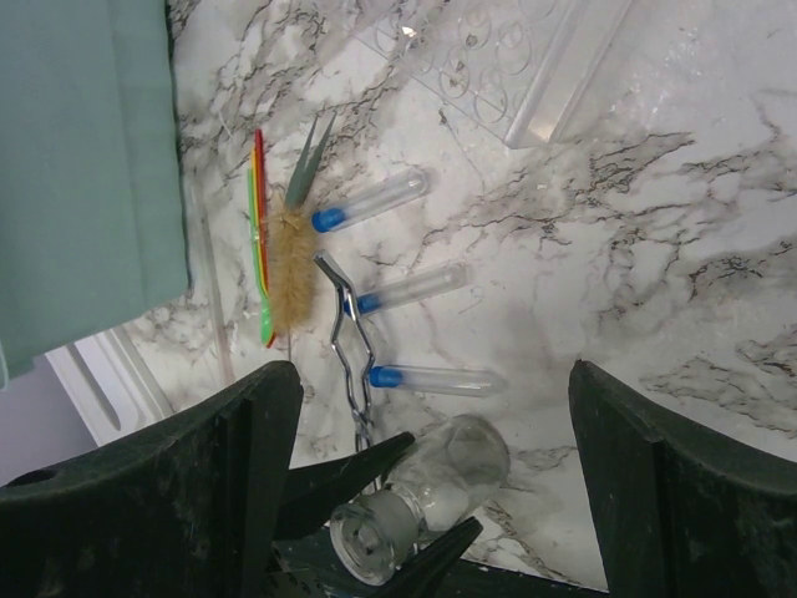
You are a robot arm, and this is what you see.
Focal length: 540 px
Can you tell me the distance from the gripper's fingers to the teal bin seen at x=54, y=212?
Distance is 0.310 m.
